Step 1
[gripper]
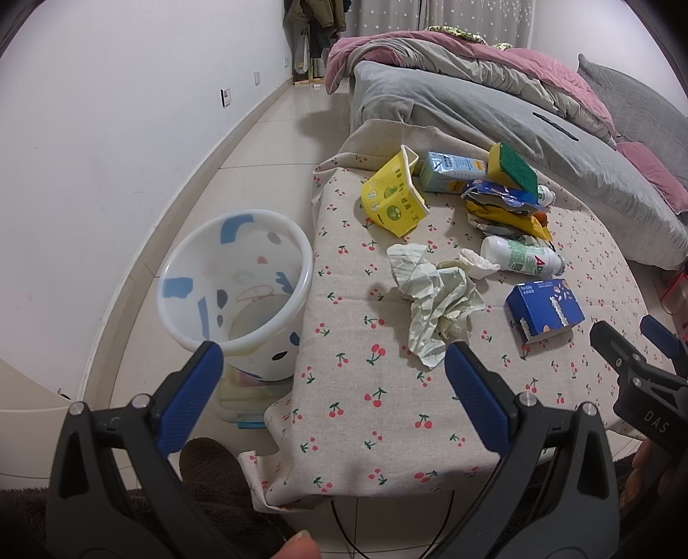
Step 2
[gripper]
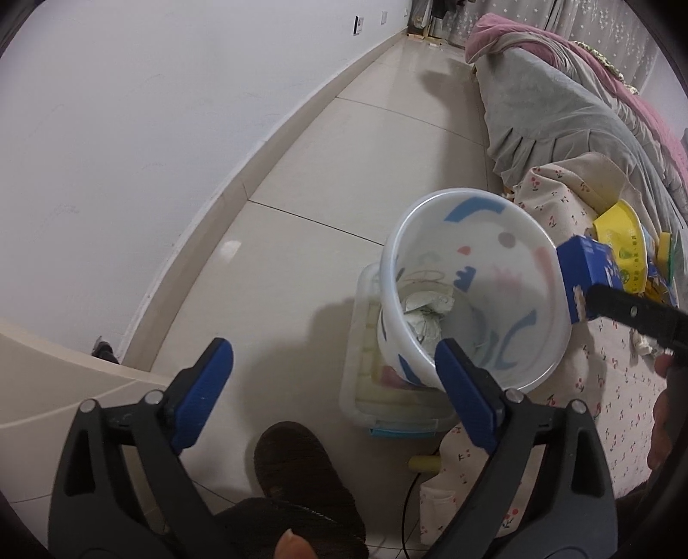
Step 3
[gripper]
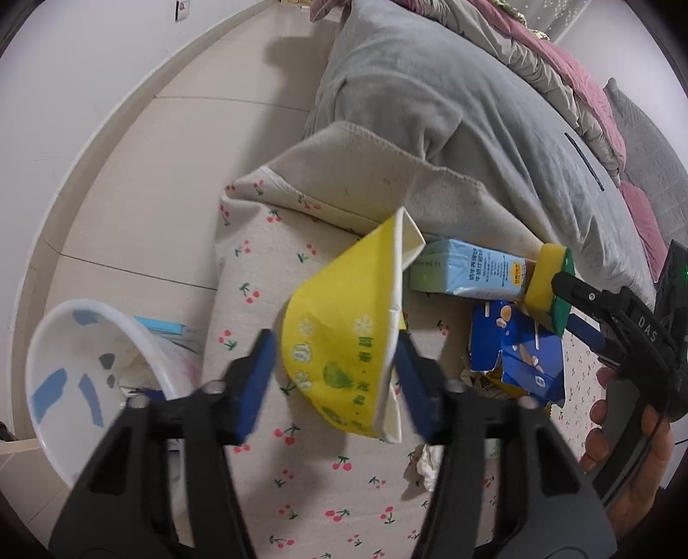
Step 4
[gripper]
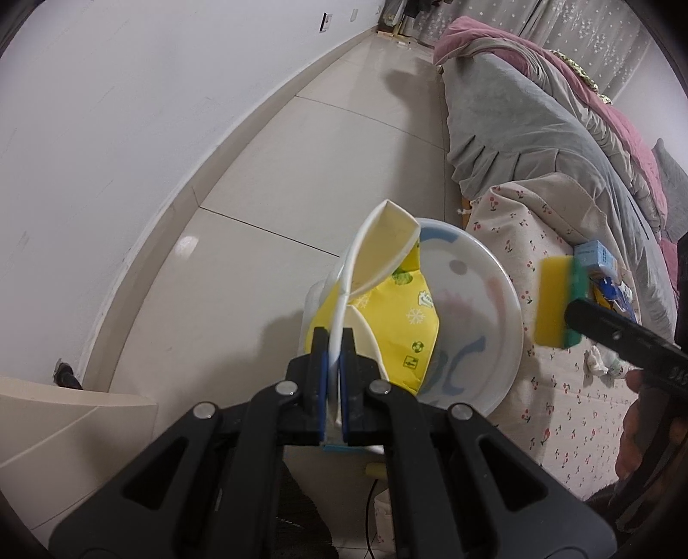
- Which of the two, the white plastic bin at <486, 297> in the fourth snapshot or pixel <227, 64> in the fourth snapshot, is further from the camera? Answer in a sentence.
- Between the white plastic bin at <486, 297> in the fourth snapshot and pixel <227, 64> in the fourth snapshot, the greater distance from the camera belongs to pixel <227, 64> in the fourth snapshot.
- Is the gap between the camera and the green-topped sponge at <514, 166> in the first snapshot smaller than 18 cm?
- no
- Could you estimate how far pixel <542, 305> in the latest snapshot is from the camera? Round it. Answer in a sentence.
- Along the camera's viewing axis, pixel <542, 305> in the latest snapshot is 21 cm out.
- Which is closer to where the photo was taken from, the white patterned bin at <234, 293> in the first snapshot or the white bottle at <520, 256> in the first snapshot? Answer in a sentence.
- Of the white patterned bin at <234, 293> in the first snapshot and the white bottle at <520, 256> in the first snapshot, the one in front from the camera's view is the white bottle.
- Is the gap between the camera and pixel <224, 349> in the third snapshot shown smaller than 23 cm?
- yes
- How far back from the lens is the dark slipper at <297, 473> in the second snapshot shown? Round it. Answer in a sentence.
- The dark slipper at <297, 473> in the second snapshot shown has a depth from the camera of 28 cm.
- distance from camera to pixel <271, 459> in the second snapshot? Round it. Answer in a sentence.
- The z-distance from the camera to pixel <271, 459> in the second snapshot is 30 cm.
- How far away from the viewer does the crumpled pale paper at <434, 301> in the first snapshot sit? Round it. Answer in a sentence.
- Seen from the camera, the crumpled pale paper at <434, 301> in the first snapshot lies at a depth of 20 cm.
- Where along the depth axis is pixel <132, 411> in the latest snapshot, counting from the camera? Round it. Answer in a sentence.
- The distance from the camera to pixel <132, 411> in the latest snapshot is 27 cm.
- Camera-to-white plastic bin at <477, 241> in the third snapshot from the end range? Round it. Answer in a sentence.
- Seen from the camera, the white plastic bin at <477, 241> in the third snapshot from the end lies at a depth of 26 cm.
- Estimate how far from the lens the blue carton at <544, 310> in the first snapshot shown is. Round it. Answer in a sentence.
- Seen from the camera, the blue carton at <544, 310> in the first snapshot shown lies at a depth of 19 cm.
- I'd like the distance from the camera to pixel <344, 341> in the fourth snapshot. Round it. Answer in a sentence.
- Pixel <344, 341> in the fourth snapshot sits 11 cm from the camera.
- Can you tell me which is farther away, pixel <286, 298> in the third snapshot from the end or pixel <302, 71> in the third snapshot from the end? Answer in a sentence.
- Between pixel <286, 298> in the third snapshot from the end and pixel <302, 71> in the third snapshot from the end, the greater distance from the camera belongs to pixel <302, 71> in the third snapshot from the end.
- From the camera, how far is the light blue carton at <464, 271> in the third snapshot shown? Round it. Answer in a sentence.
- The light blue carton at <464, 271> in the third snapshot shown lies at roughly 16 cm from the camera.
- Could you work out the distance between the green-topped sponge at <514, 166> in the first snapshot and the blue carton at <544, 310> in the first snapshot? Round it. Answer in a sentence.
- Measured point to point, the green-topped sponge at <514, 166> in the first snapshot and the blue carton at <544, 310> in the first snapshot are 20 cm apart.
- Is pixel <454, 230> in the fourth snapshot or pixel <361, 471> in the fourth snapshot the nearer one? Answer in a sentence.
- Between pixel <454, 230> in the fourth snapshot and pixel <361, 471> in the fourth snapshot, the lens is nearest to pixel <454, 230> in the fourth snapshot.
